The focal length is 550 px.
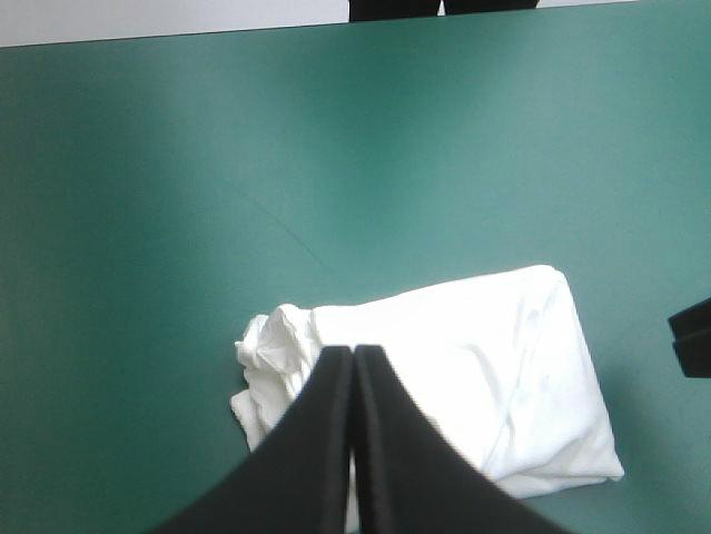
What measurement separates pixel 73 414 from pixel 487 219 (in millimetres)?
366

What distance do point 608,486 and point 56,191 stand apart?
1.605 ft

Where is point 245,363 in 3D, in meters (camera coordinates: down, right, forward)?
(0.067, -0.077, 0.388)

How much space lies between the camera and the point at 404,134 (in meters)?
0.543

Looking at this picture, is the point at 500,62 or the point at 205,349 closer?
the point at 205,349

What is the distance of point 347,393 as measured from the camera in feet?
0.318

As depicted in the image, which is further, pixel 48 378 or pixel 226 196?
pixel 226 196

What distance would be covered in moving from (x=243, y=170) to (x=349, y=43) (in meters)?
0.209

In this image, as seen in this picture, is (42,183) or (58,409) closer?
(58,409)

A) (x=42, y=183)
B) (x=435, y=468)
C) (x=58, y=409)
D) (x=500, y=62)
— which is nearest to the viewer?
(x=435, y=468)

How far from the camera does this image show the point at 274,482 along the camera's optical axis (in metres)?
0.070

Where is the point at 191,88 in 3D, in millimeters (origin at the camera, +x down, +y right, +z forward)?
(-177, -162, 539)

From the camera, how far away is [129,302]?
1.403ft

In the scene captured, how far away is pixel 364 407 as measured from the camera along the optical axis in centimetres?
9.3

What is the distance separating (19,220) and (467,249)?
1.230 ft

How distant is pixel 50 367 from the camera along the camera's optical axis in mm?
398

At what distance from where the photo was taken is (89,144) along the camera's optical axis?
493 mm

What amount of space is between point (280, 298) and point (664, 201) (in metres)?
0.382

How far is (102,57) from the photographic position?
1.787 ft

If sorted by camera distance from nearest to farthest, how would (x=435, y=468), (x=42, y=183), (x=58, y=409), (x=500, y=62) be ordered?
(x=435, y=468) < (x=58, y=409) < (x=42, y=183) < (x=500, y=62)

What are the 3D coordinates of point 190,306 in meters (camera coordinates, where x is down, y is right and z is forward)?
(0.031, -0.128, 0.431)

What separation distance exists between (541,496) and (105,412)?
30.8cm

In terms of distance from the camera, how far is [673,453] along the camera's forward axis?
422 mm
